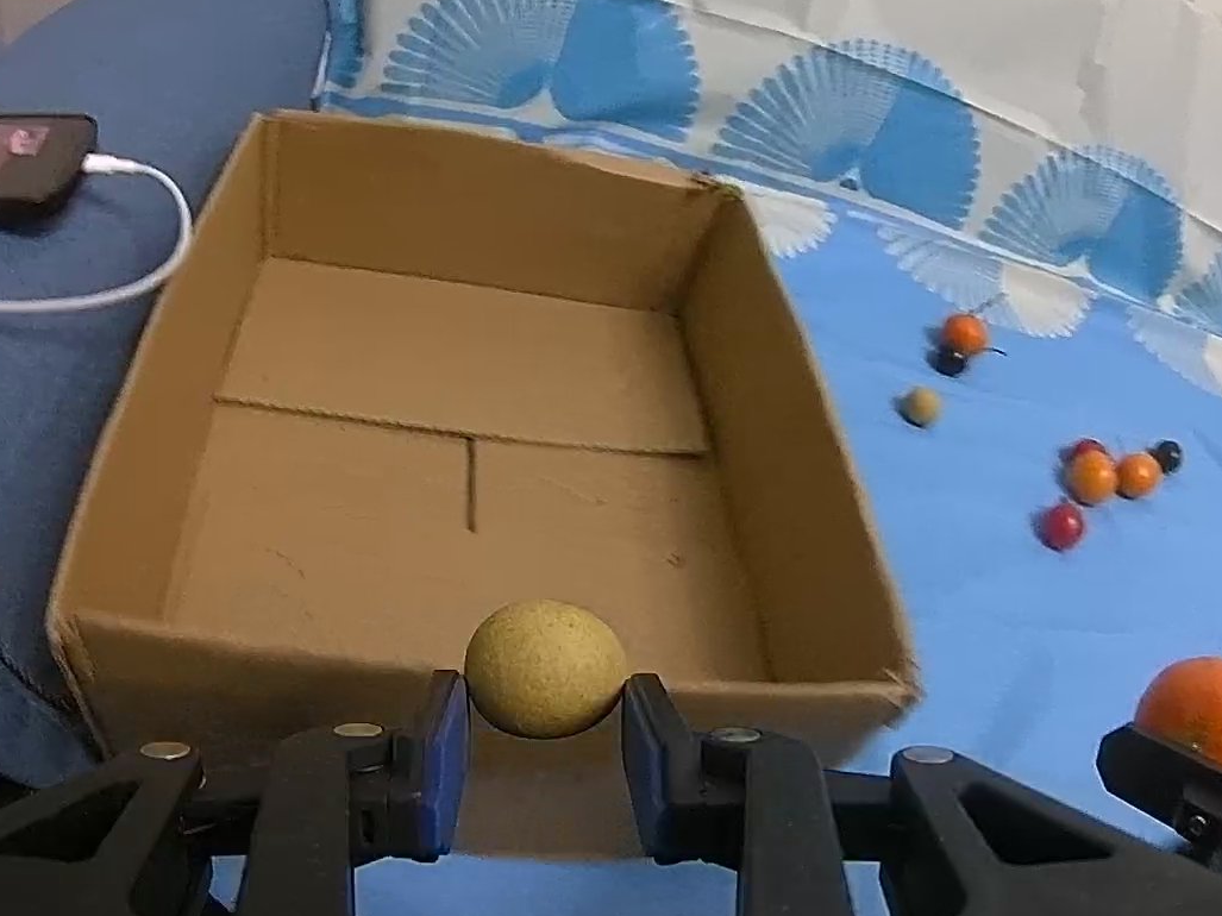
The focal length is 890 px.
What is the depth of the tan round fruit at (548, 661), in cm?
15.3
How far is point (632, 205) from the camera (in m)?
0.507
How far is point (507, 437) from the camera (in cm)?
46.5
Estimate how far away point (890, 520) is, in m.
0.522
